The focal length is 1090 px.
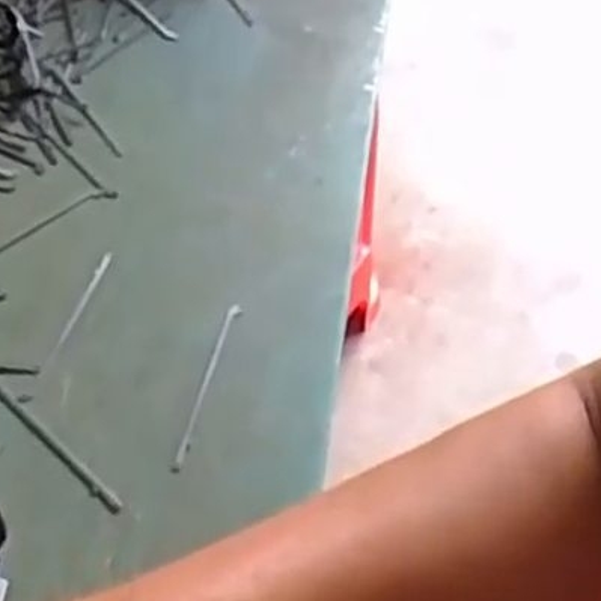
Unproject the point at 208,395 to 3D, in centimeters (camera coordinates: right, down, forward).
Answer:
(-4.8, 4.9, 57.9)

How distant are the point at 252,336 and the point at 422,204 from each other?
1042 mm

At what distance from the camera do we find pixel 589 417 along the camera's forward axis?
369 mm

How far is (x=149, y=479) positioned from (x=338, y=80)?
0.353 metres

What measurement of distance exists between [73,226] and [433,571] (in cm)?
38.3

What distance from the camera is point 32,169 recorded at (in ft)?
2.263

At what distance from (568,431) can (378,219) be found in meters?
1.192

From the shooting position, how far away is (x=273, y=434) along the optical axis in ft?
1.876

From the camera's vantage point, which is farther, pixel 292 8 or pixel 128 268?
pixel 292 8

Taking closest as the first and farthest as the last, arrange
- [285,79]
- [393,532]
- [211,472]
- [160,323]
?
[393,532] < [211,472] < [160,323] < [285,79]

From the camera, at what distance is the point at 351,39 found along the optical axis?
0.799 metres

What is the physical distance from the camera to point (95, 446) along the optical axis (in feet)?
1.808

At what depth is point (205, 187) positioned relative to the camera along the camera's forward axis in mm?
691

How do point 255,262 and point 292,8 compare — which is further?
point 292,8

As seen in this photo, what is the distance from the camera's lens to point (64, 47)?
0.778m

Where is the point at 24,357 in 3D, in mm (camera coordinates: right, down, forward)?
(-148, 31, 583)

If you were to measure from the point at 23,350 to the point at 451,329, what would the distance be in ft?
3.024

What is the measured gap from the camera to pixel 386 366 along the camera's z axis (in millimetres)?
1389

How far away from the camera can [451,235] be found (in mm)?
1588

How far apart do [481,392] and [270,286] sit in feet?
2.700

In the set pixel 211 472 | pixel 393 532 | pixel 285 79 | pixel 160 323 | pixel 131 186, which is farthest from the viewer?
pixel 285 79

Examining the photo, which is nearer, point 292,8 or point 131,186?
point 131,186

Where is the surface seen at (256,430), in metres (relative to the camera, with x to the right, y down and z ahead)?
(-0.023, 0.065, 0.572)
